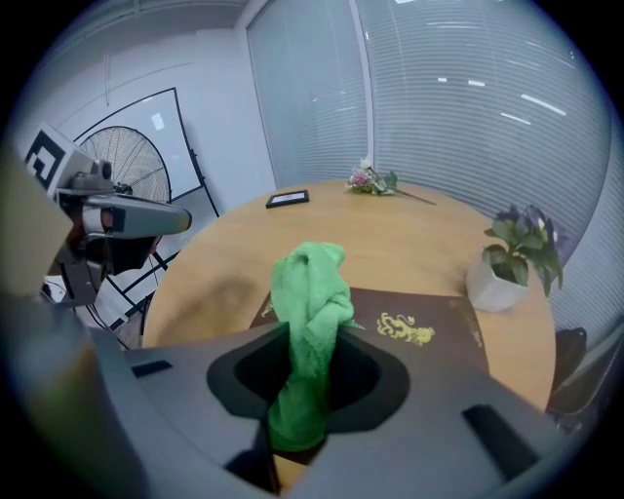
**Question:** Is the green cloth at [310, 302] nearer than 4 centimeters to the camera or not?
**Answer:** no

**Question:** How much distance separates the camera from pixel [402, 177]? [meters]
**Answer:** 0.612 meters

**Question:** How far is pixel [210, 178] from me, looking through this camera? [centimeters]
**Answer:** 110.3 centimeters

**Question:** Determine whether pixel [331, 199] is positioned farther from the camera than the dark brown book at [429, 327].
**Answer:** yes

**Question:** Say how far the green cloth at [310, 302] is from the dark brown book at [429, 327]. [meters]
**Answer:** 0.109 meters

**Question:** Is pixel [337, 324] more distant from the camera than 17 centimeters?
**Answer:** no

